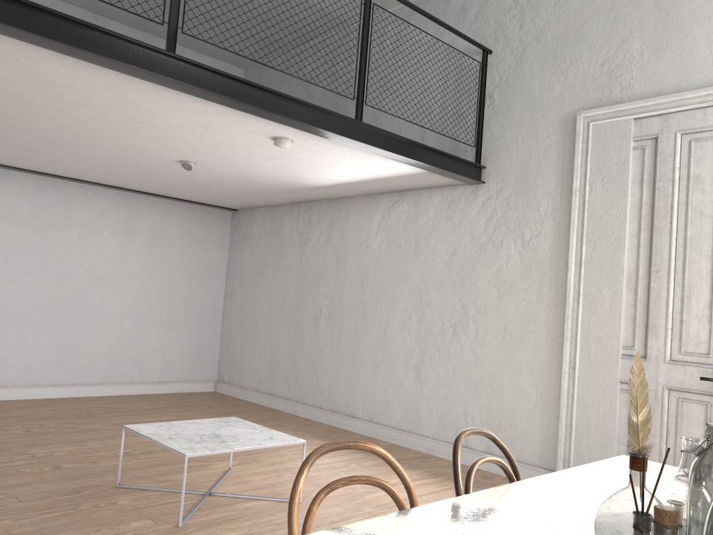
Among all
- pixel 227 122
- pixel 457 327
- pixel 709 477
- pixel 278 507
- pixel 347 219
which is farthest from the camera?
pixel 347 219

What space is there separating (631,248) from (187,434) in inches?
132

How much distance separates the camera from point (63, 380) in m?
7.00

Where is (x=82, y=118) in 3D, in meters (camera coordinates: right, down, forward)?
(-1.95, -1.10, 4.39)

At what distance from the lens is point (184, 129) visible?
447 cm

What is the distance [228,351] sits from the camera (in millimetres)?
8220

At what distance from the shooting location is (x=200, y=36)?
7600mm

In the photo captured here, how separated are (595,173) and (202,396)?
5385mm

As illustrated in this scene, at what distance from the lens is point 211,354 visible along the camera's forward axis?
8289mm

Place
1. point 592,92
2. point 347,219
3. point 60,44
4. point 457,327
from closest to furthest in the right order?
point 60,44
point 592,92
point 457,327
point 347,219

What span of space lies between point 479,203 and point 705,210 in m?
1.83

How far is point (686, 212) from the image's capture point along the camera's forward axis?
14.0ft

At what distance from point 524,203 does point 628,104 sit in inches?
42.2

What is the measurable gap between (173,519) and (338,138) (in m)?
2.65

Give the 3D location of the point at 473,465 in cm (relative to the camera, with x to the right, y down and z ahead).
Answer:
(35, 58, 186)

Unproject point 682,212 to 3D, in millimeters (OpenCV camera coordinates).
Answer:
(2259, -420, 4277)

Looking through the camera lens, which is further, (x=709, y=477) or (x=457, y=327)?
(x=457, y=327)

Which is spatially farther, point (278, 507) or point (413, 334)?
point (413, 334)

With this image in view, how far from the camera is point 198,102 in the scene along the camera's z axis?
3.83 metres

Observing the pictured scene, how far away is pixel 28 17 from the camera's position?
9.69ft

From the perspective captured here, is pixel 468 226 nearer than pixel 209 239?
Yes

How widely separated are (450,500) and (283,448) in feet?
13.0

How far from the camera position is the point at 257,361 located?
7.71 metres
